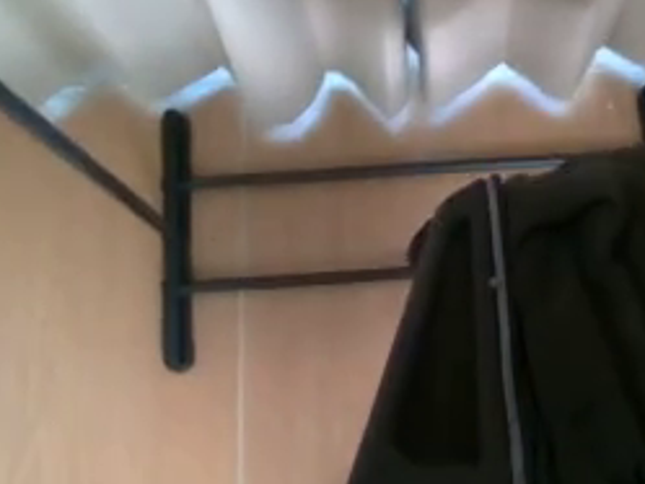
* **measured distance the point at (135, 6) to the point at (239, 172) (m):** 0.32
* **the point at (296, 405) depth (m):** 1.23
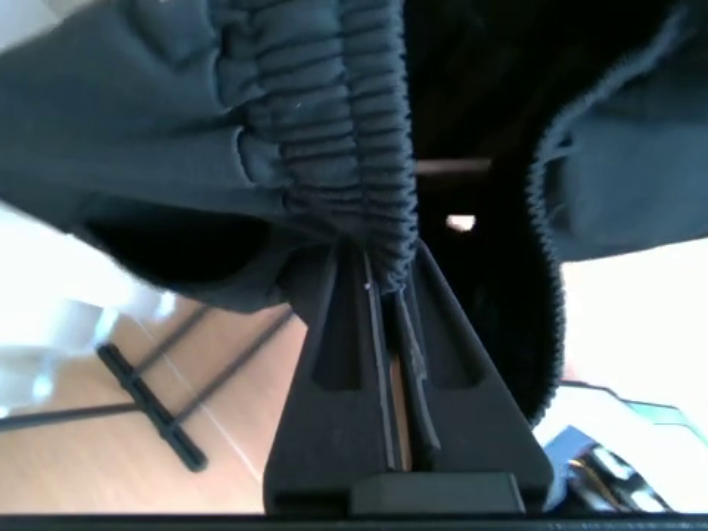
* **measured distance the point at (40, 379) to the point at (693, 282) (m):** 1.61
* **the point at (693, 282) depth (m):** 1.13
